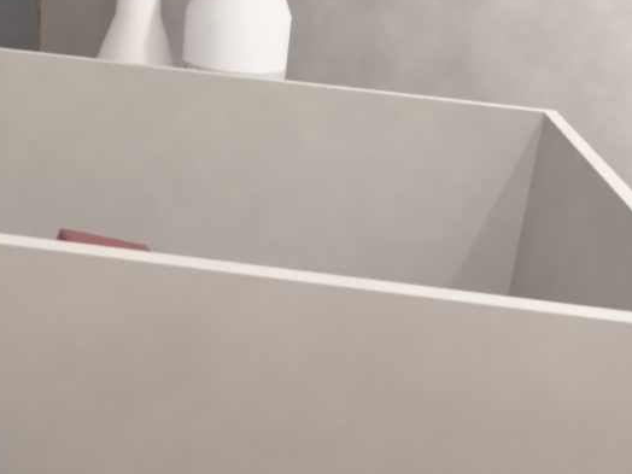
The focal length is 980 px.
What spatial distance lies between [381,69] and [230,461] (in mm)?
797

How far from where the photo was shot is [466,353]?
28.5cm

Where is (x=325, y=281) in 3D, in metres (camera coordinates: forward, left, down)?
(0.281, -0.003, 0.013)

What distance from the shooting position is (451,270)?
1.935ft

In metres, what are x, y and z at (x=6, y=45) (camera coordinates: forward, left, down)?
(1.867, 0.603, -0.374)

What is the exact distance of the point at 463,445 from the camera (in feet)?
0.97

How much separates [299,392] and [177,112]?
1.000 ft

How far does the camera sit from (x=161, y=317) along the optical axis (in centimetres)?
28.5

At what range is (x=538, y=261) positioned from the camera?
529mm

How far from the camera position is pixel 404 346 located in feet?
0.94

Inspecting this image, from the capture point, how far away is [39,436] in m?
0.30

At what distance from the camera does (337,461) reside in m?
0.30

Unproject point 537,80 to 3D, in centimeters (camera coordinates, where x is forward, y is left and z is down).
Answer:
(93.9, -20.9, -14.9)

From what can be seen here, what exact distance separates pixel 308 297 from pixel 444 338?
1.61 inches

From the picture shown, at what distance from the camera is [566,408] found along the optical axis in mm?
290
